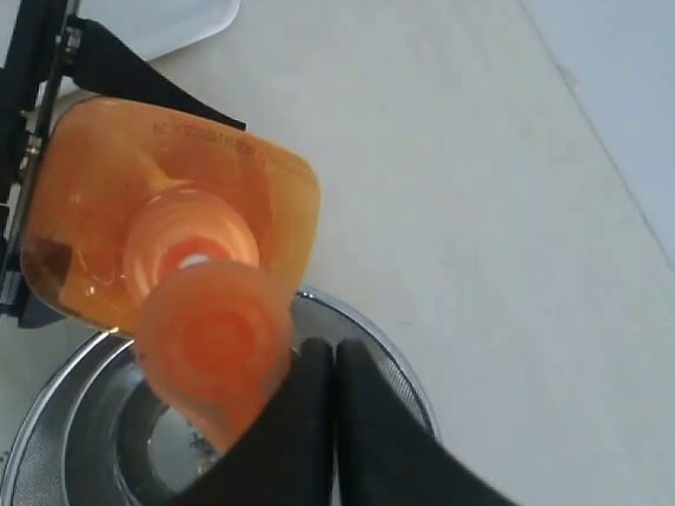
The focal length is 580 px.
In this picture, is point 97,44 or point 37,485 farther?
point 37,485

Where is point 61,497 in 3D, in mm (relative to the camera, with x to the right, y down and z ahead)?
(-130, 115, 283)

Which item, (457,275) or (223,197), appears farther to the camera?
(457,275)

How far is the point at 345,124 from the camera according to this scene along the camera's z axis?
0.393 metres

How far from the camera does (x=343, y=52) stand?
1.319 ft

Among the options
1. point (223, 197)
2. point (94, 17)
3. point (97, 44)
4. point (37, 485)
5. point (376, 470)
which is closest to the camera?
point (376, 470)

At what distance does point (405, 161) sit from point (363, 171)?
0.102ft

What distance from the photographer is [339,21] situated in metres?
0.405

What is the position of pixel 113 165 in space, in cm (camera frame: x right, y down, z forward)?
(-7.1, -2.8, 18.4)

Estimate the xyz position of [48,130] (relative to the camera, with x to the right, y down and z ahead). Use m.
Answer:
(-0.109, -0.047, 0.221)

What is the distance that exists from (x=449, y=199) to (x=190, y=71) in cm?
19.4

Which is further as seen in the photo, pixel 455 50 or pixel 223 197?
pixel 455 50

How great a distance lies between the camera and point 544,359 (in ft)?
1.275

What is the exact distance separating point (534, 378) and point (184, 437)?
222mm

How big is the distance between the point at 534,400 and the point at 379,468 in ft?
1.115

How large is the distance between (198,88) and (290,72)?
63mm

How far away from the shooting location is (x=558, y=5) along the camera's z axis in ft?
1.314

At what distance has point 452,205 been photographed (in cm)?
39.7

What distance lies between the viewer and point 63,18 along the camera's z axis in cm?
22.2

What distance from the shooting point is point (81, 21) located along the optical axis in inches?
8.82

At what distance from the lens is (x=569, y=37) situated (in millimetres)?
405

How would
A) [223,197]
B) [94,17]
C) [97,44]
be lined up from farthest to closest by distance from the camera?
[94,17] → [97,44] → [223,197]
